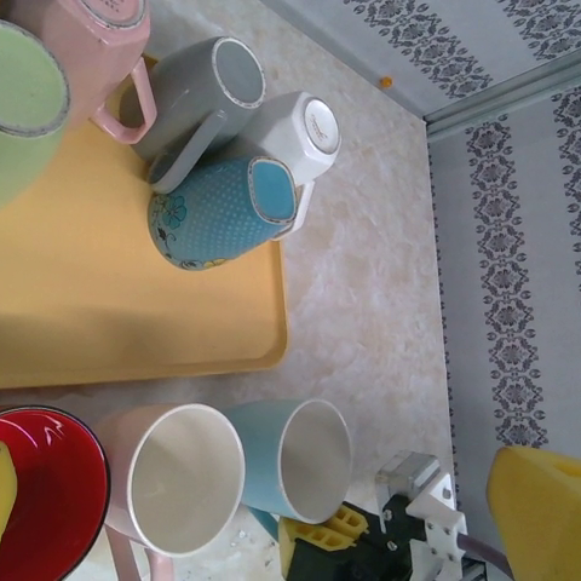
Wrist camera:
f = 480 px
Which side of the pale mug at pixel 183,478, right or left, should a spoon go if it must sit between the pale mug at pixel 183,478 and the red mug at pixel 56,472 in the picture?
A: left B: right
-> A
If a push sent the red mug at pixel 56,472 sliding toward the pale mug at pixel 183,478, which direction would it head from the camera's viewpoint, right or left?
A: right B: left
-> A
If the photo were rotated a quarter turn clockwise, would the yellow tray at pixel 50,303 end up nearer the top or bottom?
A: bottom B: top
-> B
